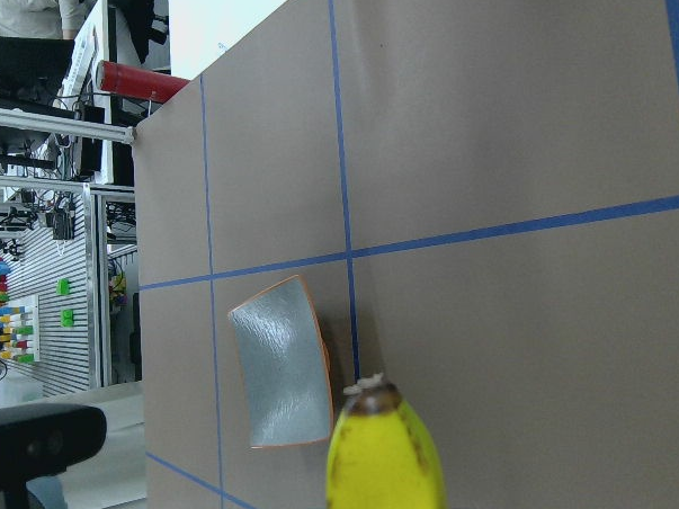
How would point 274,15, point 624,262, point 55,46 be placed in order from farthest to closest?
point 55,46
point 274,15
point 624,262

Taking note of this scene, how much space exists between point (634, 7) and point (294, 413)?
571mm

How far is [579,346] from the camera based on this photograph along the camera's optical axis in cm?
45.0

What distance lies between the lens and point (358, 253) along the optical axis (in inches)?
26.39

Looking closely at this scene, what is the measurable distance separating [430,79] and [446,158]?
0.093 meters

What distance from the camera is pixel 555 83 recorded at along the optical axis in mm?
466

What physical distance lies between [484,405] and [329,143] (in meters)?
0.396

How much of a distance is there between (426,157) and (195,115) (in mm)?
627

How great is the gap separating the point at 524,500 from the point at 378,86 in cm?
48.3

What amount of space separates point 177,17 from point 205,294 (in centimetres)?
81.0

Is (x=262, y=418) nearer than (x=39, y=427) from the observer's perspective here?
No

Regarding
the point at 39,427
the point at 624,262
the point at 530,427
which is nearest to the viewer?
the point at 39,427

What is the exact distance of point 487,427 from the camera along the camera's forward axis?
0.522 metres

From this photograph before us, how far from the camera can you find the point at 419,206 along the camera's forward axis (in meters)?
0.591

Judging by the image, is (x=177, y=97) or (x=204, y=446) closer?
(x=204, y=446)

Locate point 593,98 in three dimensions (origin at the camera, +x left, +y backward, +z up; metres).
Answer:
(-0.216, -0.439, 0.133)

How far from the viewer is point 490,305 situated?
1.701ft

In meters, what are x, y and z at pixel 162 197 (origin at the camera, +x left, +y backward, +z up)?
(0.399, -1.177, 0.129)

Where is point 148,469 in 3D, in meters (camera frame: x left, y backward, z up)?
(0.451, -1.226, -0.506)

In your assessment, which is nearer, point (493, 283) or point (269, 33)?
point (493, 283)

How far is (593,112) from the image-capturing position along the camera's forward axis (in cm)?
43.9

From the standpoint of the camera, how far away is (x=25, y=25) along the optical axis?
2270 millimetres

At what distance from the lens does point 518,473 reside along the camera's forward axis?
0.494 metres
